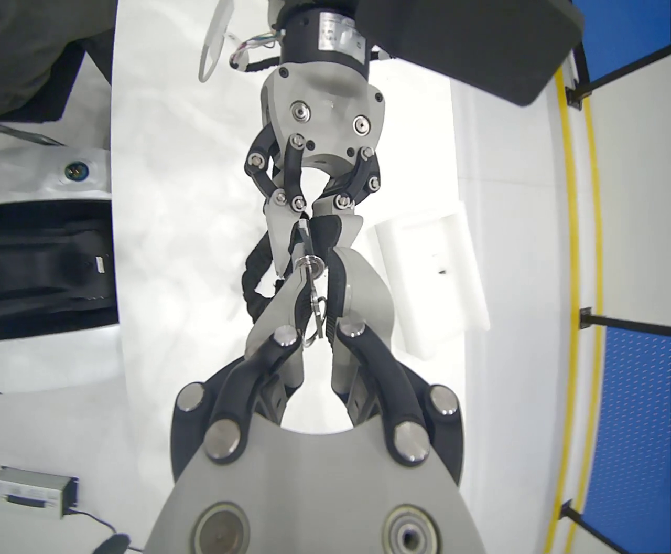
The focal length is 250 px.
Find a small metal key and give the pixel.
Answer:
[314,301]

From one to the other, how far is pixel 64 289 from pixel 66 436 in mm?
655

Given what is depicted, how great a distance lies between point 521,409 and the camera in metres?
1.432

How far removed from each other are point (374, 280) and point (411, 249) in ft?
1.258

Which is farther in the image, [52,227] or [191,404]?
[52,227]

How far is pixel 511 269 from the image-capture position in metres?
1.382

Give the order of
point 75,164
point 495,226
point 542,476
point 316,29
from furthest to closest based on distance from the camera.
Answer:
point 542,476, point 495,226, point 75,164, point 316,29

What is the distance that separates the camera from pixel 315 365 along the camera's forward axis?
42.4 centimetres

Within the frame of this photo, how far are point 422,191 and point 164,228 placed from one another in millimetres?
450

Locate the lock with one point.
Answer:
(309, 262)

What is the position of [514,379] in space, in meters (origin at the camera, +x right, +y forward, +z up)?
(1.110, 1.408, -0.687)

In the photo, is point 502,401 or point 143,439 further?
point 502,401

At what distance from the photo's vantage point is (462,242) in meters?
0.450

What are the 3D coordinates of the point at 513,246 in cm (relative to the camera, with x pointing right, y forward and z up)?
(106.3, 138.3, 9.7)

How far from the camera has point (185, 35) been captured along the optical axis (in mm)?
362

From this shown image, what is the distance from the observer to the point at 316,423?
424mm

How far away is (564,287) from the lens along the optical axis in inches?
60.40

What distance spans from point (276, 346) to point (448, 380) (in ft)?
1.784

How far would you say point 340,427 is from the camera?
435mm
